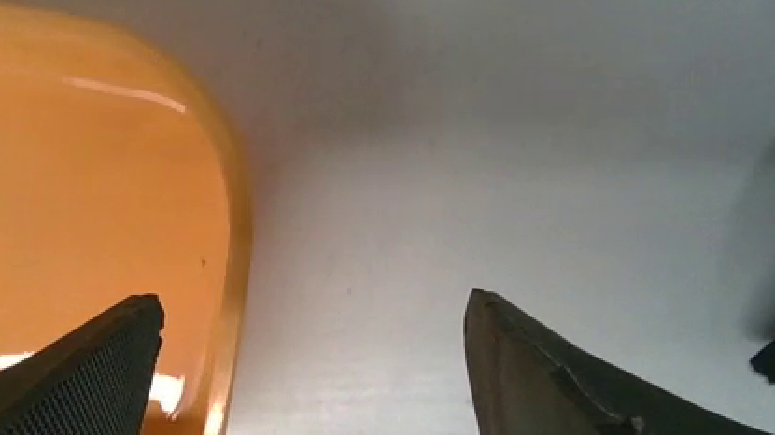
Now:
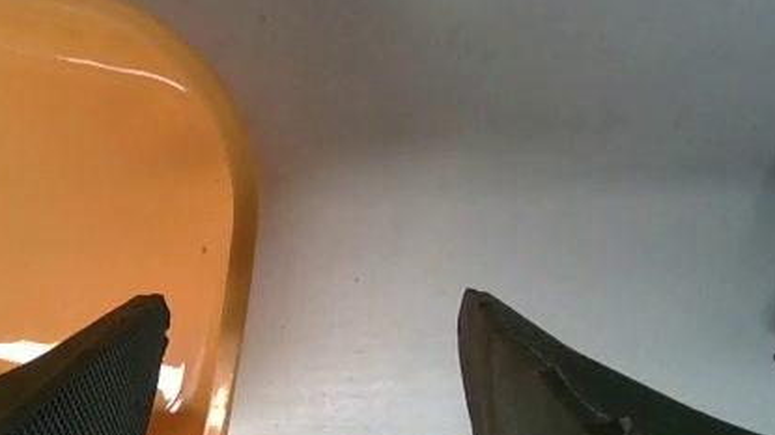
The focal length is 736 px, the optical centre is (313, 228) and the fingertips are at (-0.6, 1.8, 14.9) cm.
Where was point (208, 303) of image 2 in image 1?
[206, 314]
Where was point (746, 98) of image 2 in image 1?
[721, 111]
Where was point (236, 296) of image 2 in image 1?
[233, 307]
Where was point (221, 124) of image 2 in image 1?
[217, 142]
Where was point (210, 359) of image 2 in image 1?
[208, 370]
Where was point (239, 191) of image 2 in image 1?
[235, 205]
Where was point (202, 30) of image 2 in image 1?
[200, 54]
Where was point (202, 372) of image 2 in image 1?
[201, 382]
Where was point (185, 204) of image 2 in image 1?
[184, 219]
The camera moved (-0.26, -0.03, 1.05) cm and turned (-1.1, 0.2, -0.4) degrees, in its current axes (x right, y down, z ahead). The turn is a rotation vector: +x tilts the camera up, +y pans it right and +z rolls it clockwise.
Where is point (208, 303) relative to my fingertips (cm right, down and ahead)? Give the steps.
In image 1: (206, 314)
Lens distortion: small
Corrected for the turn = (206, 314) rotated by (1.1, -0.2, 0.4) degrees = (203, 299)
Shift in x = 203 - 208 = -5 px, too small to triangulate
Estimated depth ≈ 23.3 cm
Right of the camera = (x - centre x) × depth / focal length = (208 - 313) × 23.3 / 736 = -3.3 cm
Down from the camera = (y - centre y) × depth / focal length = (303 - 228) × 23.3 / 736 = 2.4 cm
From the fingertips = (right, down, depth) - fingertips = (-3.3, 2.4, 23.3) - (-0.6, 1.8, 14.9) = (-2.7, 0.6, 8.4) cm
Between the fingers? no
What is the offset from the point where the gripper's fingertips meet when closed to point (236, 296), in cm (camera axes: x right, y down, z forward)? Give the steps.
In image 1: (233, 307)
Lens distortion: small
Corrected for the turn = (233, 307) rotated by (1.1, -0.2, 0.4) degrees = (230, 292)
Shift in x = 230 - 236 = -6 px, too small to triangulate
Estimated depth ≈ 20.0 cm
Right of the camera = (x - centre x) × depth / focal length = (236 - 313) × 20.0 / 736 = -2.1 cm
Down from the camera = (y - centre y) × depth / focal length = (296 - 228) × 20.0 / 736 = 1.8 cm
From the fingertips = (right, down, depth) - fingertips = (-2.1, 1.8, 20.0) - (-0.6, 1.8, 14.9) = (-1.5, 0.0, 5.1) cm
Between the fingers? no
